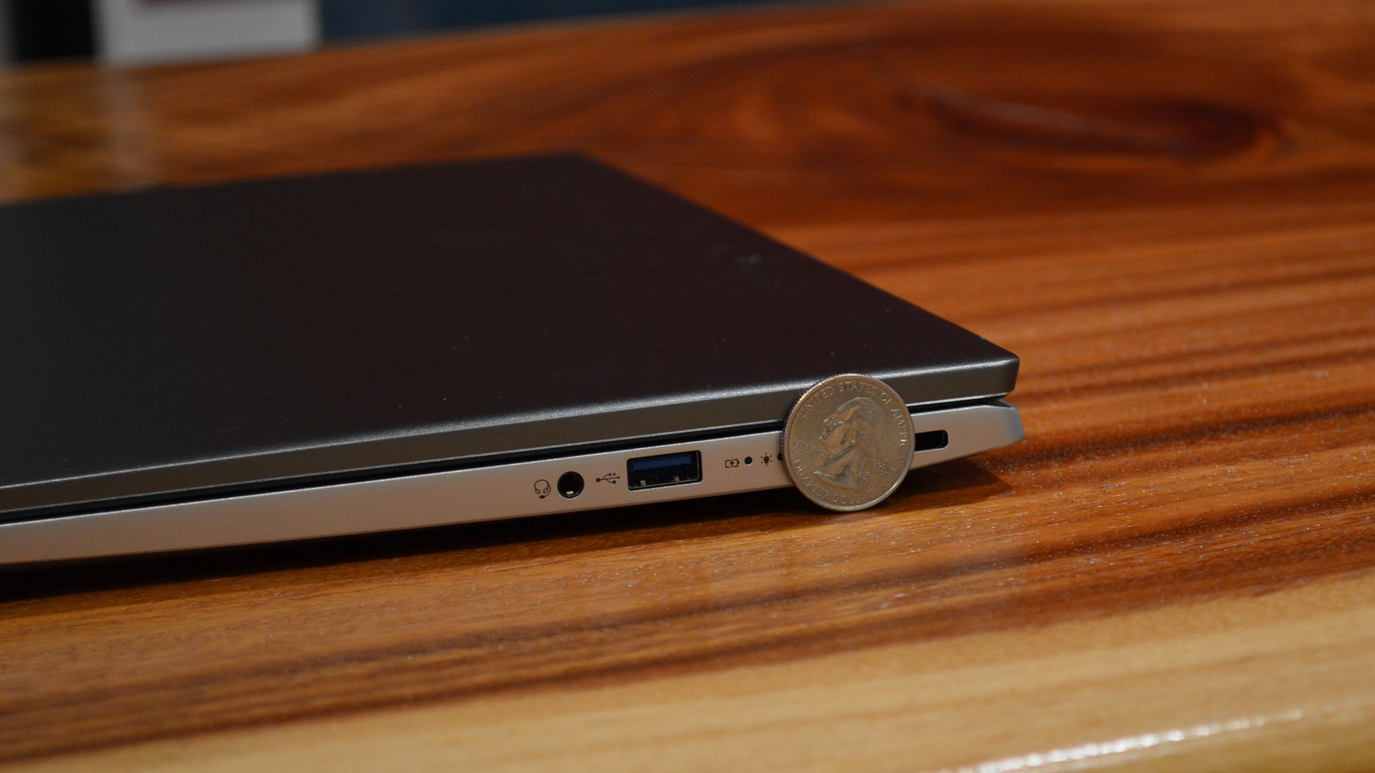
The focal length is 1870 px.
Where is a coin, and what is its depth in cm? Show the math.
Location: (847, 442)
Edges: (828, 508), (867, 377)
Size in the image = √((867 - 828)² + (508 - 377)²) = 137 px
Physical size ≈ 2.4 cm
Distance = focal length · physical size / size in the image = 1870 · 2.4 / 137 = 32.8 cm
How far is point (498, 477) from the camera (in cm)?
31.8
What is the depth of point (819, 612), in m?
0.300
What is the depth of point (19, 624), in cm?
30.8
